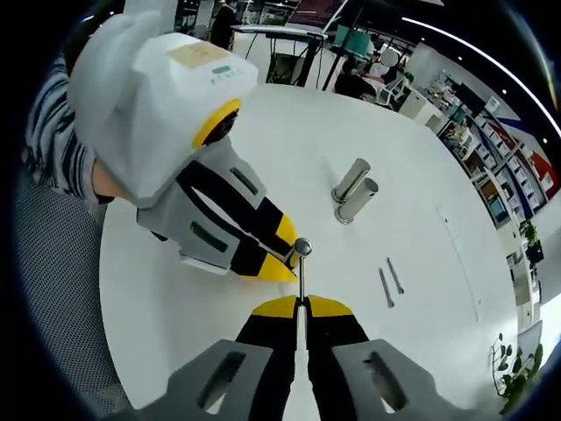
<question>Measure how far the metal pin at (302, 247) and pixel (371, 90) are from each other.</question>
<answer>239.2 centimetres.</answer>
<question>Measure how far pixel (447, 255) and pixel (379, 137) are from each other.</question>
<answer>31.2 centimetres.</answer>
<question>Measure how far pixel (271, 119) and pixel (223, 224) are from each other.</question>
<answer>26.7 centimetres.</answer>
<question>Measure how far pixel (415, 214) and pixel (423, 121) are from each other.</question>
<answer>346.1 centimetres.</answer>
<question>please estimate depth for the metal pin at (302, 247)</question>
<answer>12.2 centimetres.</answer>
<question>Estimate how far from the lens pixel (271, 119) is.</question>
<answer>30.7 centimetres.</answer>
